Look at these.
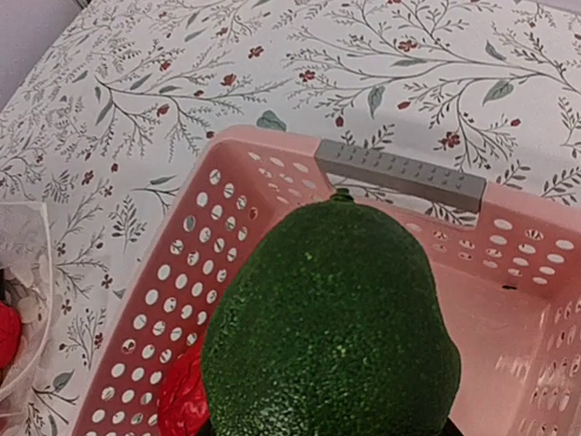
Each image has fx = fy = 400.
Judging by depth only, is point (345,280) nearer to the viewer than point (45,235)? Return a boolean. True
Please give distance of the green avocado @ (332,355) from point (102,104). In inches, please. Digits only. 18.1
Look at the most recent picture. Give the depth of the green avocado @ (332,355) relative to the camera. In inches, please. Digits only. 2.7
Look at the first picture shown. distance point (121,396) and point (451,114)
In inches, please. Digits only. 11.1
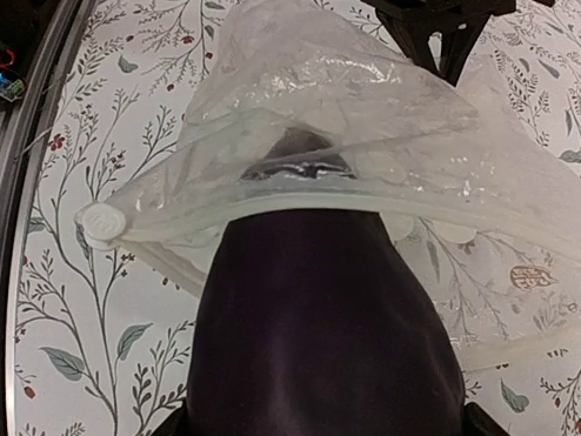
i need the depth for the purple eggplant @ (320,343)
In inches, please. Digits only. 3.0
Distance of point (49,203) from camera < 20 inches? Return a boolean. True
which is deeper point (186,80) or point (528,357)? point (186,80)
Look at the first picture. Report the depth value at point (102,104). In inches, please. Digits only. 17.0
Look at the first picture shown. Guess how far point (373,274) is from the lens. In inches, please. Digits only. 3.1
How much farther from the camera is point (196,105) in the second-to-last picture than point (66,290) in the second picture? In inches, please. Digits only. 5.5
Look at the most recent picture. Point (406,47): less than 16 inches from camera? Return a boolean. True
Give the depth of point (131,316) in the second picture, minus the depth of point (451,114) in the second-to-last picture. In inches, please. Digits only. -1.8
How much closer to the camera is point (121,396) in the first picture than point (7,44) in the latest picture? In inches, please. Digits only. 3.6
